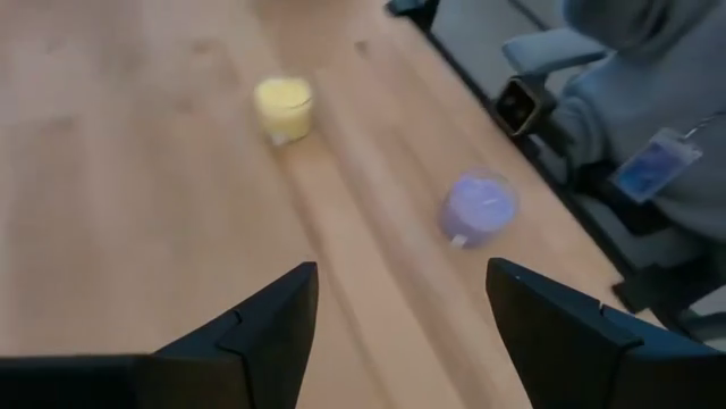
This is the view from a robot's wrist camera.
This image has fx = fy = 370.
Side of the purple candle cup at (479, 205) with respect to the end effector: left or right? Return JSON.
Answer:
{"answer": "right"}
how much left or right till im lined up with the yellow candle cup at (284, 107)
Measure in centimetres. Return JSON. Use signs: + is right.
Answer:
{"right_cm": -7.8}
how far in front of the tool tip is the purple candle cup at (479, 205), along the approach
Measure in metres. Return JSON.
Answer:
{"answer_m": 0.168}
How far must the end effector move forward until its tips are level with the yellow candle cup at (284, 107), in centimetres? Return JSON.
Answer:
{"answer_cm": 21.3}
